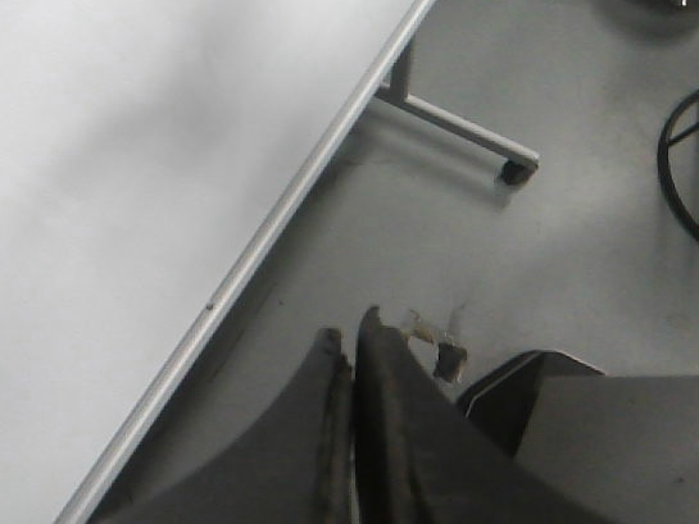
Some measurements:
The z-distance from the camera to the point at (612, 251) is 1.20 m.
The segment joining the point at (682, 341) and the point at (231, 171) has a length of 1.01 m.
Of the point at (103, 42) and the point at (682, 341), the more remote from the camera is the point at (682, 341).
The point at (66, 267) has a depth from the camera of 0.35 m.
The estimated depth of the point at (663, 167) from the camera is 1.27 m.
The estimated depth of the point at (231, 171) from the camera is 0.41 m.
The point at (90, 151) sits 0.34 m from the camera.
